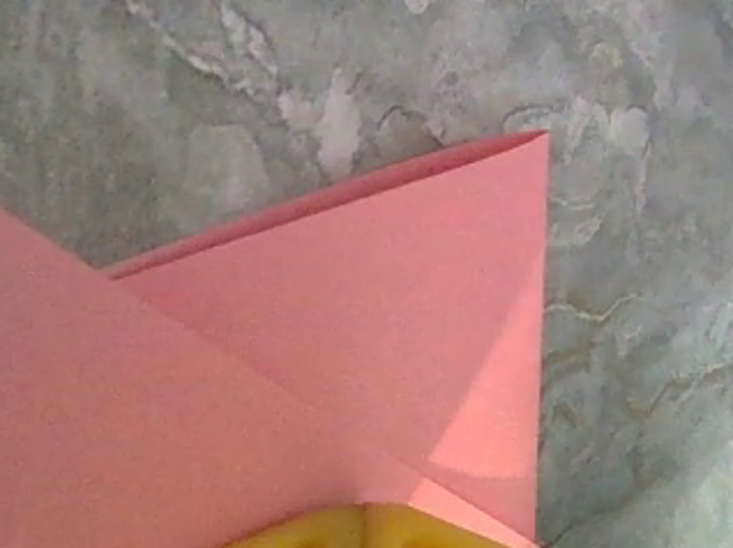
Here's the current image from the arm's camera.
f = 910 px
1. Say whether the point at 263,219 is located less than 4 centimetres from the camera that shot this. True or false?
false
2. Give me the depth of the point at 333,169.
8.6 centimetres
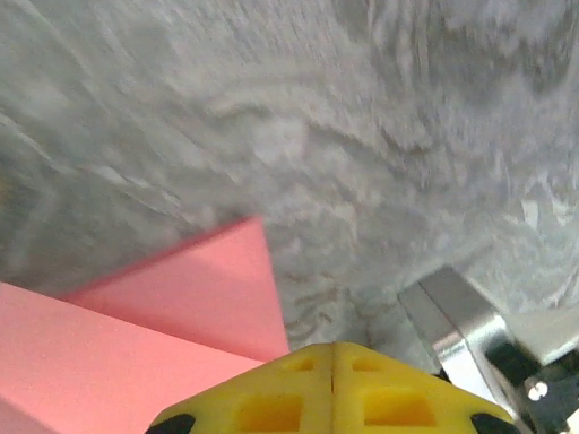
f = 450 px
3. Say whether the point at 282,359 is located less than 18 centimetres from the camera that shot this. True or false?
true
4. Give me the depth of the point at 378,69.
17.8 centimetres
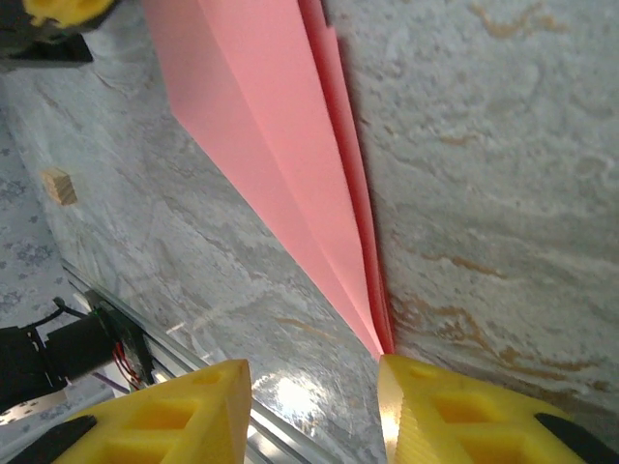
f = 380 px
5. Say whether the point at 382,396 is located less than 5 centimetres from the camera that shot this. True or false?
false
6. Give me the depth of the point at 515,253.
7.6 centimetres
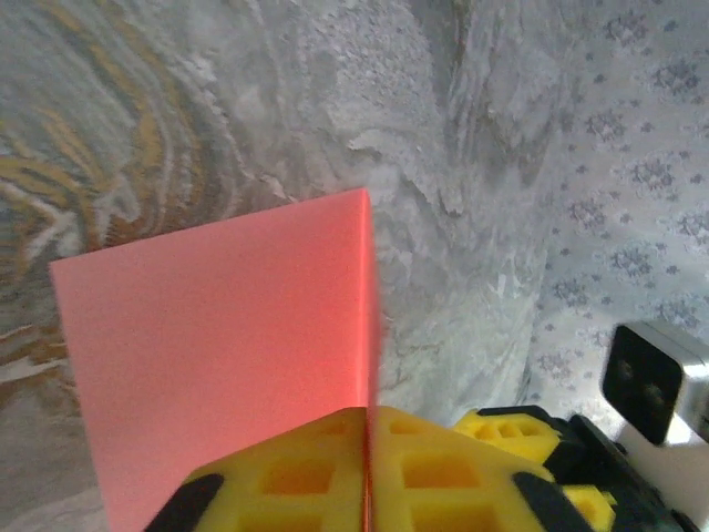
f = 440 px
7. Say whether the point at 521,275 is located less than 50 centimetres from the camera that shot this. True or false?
true
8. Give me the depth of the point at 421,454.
7.0 centimetres
